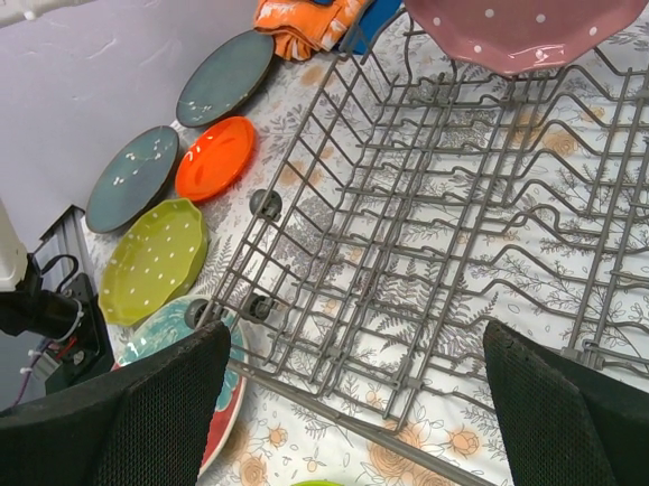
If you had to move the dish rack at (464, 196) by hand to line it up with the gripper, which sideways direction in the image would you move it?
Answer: Left.
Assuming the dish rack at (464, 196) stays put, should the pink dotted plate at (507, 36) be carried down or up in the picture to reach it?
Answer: Down.
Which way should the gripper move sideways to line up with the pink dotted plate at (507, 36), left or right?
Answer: Right.
